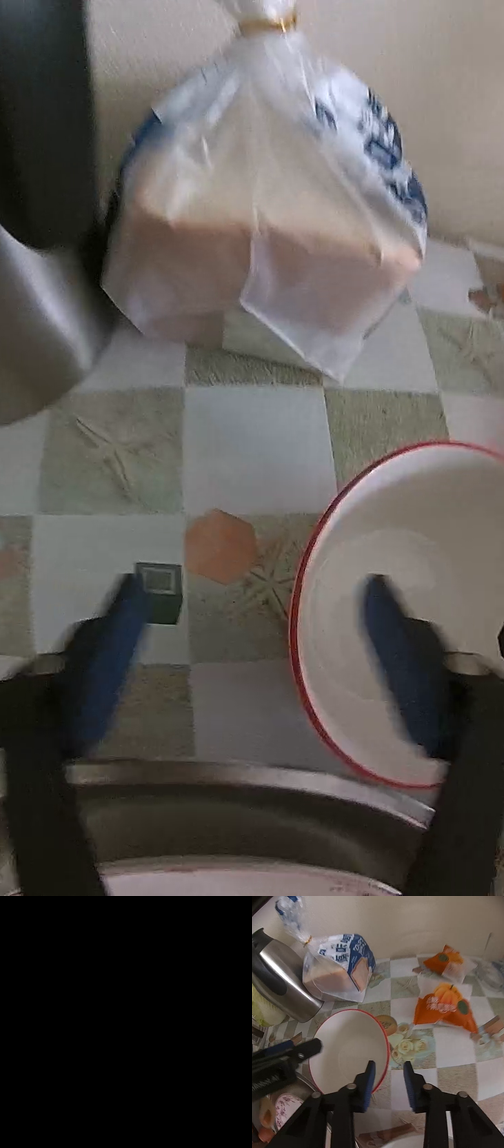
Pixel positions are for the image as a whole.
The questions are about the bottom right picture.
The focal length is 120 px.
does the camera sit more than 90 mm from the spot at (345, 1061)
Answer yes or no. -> yes
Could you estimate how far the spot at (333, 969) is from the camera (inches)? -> 6.5 in
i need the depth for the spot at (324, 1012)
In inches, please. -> 10.3 in
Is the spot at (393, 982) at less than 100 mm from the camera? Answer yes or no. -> no
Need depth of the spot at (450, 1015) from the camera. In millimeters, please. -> 140 mm
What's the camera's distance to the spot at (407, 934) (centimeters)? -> 22.0 cm
